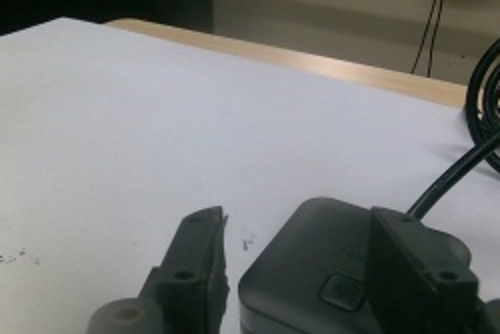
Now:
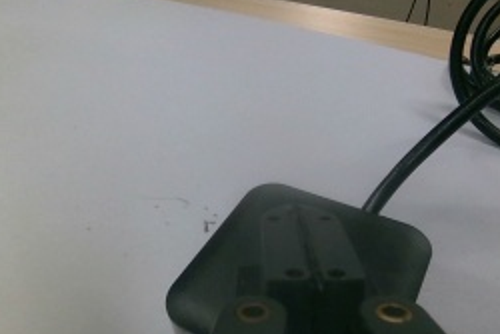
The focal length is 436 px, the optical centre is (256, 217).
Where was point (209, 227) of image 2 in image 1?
[247, 245]
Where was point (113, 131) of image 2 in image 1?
[152, 158]
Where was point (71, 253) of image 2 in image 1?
[118, 264]
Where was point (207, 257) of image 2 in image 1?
[271, 254]
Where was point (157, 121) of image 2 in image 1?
[193, 151]
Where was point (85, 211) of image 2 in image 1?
[129, 228]
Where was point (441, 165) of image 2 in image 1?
[460, 198]
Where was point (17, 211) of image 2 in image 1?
[65, 226]
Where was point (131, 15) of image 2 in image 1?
[163, 59]
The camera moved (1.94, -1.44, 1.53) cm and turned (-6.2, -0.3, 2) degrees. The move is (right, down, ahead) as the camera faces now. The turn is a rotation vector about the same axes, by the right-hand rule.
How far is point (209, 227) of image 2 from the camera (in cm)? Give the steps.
Match in image 1: (247, 245)
Lens distortion: small
Corrected for the turn = (247, 245) rotated by (6.2, 0.3, -2) degrees = (249, 198)
Disparity in x = 249 − 209 = 40 px
Pixels from centre = 249 − 256 = -7 px
Depth = (focal length × move right − pixels from centre × move ahead) / disparity = (436 × 1.94 − (-7) × 1.53) / 40 = (845.84 − (-10.71)) / 40 = 856.55 / 40 = 21.4 cm
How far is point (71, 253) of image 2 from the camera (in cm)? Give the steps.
Match in image 1: (118, 264)
Lens distortion: small
Corrected for the turn = (118, 264) rotated by (6.2, 0.3, -2) degrees = (122, 221)
Disparity in x = 122 − 71 = 51 px
Pixels from centre = 122 − 256 = -134 px
Depth = (focal length × move right − pixels from centre × move ahead) / disparity = (436 × 1.94 − (-134) × 1.53) / 51 = (845.84 − (-205.02)) / 51 = 1050.86 / 51 = 20.6 cm
